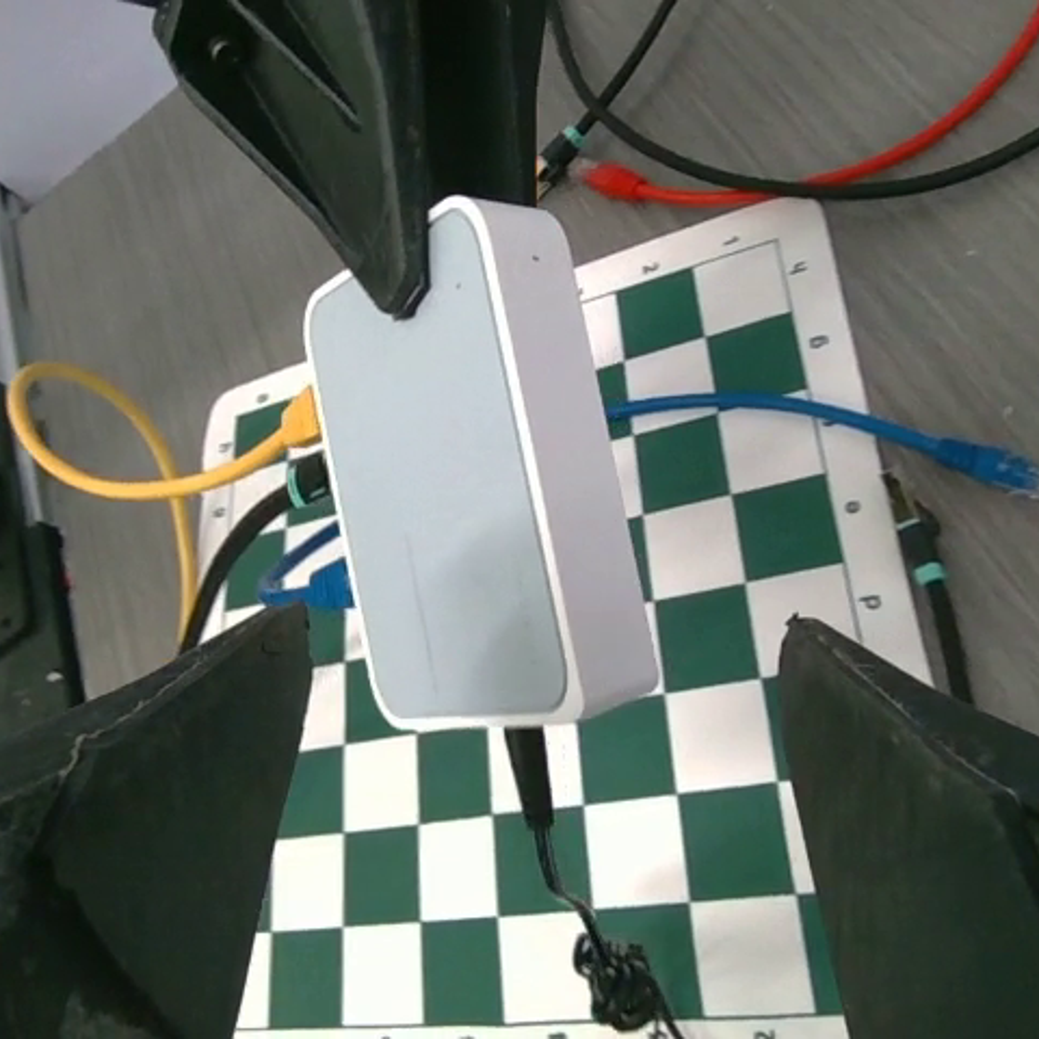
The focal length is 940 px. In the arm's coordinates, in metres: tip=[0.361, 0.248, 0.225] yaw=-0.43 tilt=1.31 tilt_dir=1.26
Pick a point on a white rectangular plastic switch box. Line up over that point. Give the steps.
White rectangular plastic switch box: pixel (468, 444)
Spot straight below the gripper: (591, 665)
Offset right in the picture ≈ -0.021 m
Offset up in the picture ≈ 0.042 m
Picture right, in the arm's axes = (cos(yaw), sin(yaw)) = (cos(-0.43), sin(-0.43)) = (0.909, -0.417)
Picture up, in the arm's axes = (-sin(yaw), cos(yaw)) = (0.417, 0.909)
Move = offset right × picture right + offset up × picture up = -0.021 × (0.909, -0.417) + 0.042 × (0.417, 0.909) = (-0.002, 0.047) m
Target = tip + move = (0.361, 0.248) + (-0.002, 0.047) = (0.359, 0.295) m
Distance to move = √((-0.002)² + 0.047²) = 0.047 m
Lined up before the move (within 0.02 m)? 0.047 ≥ 0.02, so no
